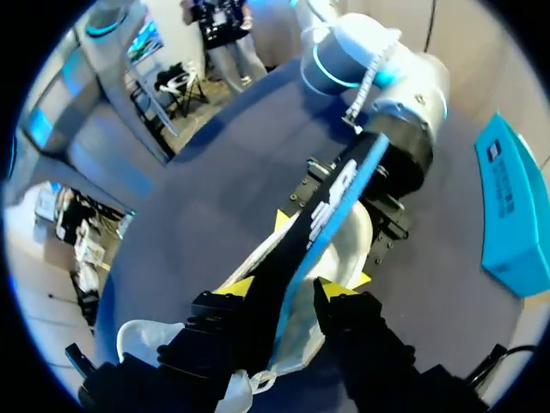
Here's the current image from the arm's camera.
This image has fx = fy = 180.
What's the camera depth reading for the insole located at x=331, y=194? Tell me briefly. About 11.4 centimetres.
Find the real distance, not the image one, between the insole located at x=331, y=194 and the surface at x=199, y=288. Tell me briefly. Looks like 21.5 centimetres.
Is the surface at x=199, y=288 further back in the scene than the surface at x=227, y=72? Return a boolean. False
I need to know: is the surface at x=405, y=213 nearer the camera than the surface at x=223, y=264 is? Return a boolean. True
Tell me the distance between the surface at x=396, y=252 and the surface at x=172, y=252. Tell me briefly. ~32.9 centimetres
Quick one: depth of the surface at x=172, y=252? Tell me briefly. Looks like 23.9 centimetres.
distance from camera to the surface at x=396, y=252? Answer in a sentence. The depth is 20.6 centimetres.
Tell me the distance from the viewpoint to the surface at x=226, y=271. Tell me briefly. Depth: 22.2 centimetres.
